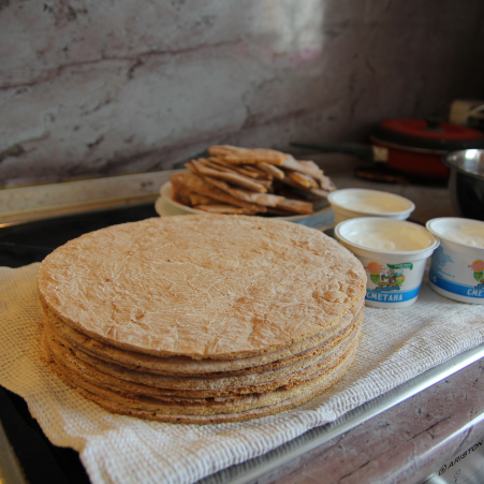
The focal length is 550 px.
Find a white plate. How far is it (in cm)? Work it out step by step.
Pixel: (184, 209)
Opposite edges: (156, 203), (327, 209)
Size in the image = sqrt((327 - 156)**2 + (209 - 203)**2) = 171 px
True size ~ 19.5 cm
Depth = focal length * true size / size in the image = 550 * 19.5 / 171 = 62.7 cm
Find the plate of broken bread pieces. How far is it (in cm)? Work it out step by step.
Pixel: (246, 186)
Opposite edges: (162, 186), (334, 186)
Size in the image = 334 - 162 = 172 px
True size ~ 18.8 cm
Depth = focal length * true size / size in the image = 550 * 18.8 / 172 = 60.1 cm
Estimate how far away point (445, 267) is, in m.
0.498
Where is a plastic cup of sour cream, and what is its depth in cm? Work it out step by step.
Pixel: (389, 257)
Opposite edges: (363, 217), (416, 299)
Size in the image = sqrt((416 - 363)**2 + (299 - 217)**2) = 98 px
True size ~ 8.5 cm
Depth = focal length * true size / size in the image = 550 * 8.5 / 98 = 47.7 cm
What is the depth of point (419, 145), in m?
0.791
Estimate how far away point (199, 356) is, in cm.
33.8
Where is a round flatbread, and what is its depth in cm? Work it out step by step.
Pixel: (202, 286)
Opposite edges: (38, 286), (363, 282)
Size in the image = sqrt((363 - 38)**2 + (286 - 282)**2) = 325 px
True size ~ 23.9 cm
Depth = focal length * true size / size in the image = 550 * 23.9 / 325 = 40.4 cm
